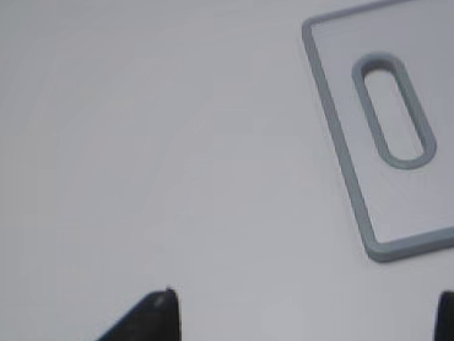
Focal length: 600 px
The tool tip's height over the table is 226 mm.
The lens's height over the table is 342 mm.
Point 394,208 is 0 mm above the table.
